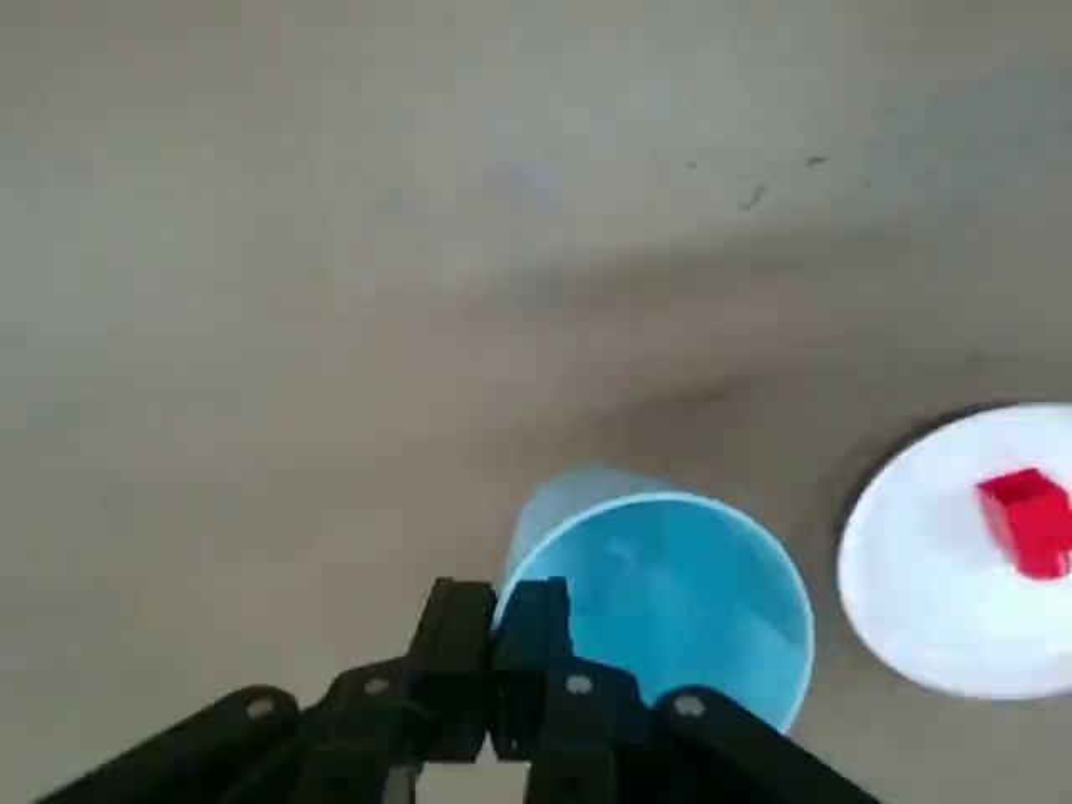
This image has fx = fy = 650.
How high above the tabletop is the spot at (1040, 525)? roughly 3.1 centimeters
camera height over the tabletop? roughly 36.7 centimeters
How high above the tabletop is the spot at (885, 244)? roughly 0.0 centimeters
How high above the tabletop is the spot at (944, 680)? roughly 1.6 centimeters
